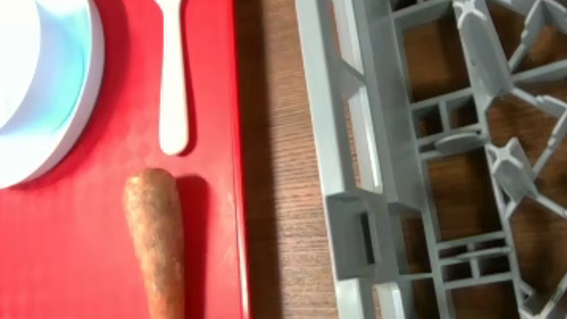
How much more distant than the spot at pixel (x=428, y=154) is the spot at pixel (x=107, y=97)?
[A] 31.5 cm
[B] 14.7 cm
B

For this image, determine the depth of the spot at pixel (x=278, y=56).
[A] 71.2 cm
[B] 32.7 cm
B

what is distance between the spot at pixel (x=65, y=189) and the spot at pixel (x=558, y=89)
[A] 34.1 cm
[B] 64.4 cm
[C] 18.1 cm
[D] 9.6 cm
A

Depth to the spot at pixel (x=65, y=189), please.
[A] 40.3 cm
[B] 240.4 cm
[C] 132.6 cm
[D] 73.1 cm
A

From the camera's point of view, is the spot at pixel (x=558, y=89) or the spot at pixel (x=258, y=302) farther away?
[A] the spot at pixel (x=258, y=302)
[B] the spot at pixel (x=558, y=89)
A

